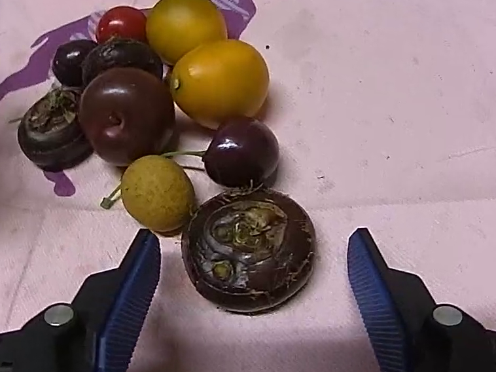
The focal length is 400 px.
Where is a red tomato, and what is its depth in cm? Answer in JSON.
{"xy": [122, 25], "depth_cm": 19.1}
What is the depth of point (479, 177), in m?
0.143
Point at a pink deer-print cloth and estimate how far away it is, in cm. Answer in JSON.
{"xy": [449, 4], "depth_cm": 22.0}
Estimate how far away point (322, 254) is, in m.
0.130
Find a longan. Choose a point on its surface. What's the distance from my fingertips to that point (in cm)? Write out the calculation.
Where the fingertips would meet: at (258, 246), depth ≈ 12.9 cm
Longan: at (158, 194), depth ≈ 13.0 cm
Ahead = object depth - fingertip depth = 13.0 - 12.9 = 0.1 cm
Right of the fingertips ≈ -3.3 cm
Down from the fingertips ≈ -1.7 cm
Distance = √(ahead² + right² + down²) = √(0.1² + (-3.3)² + (-1.7)²) = 3.7 cm
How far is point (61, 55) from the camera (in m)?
0.178
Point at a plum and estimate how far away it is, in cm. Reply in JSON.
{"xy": [127, 115], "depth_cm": 14.1}
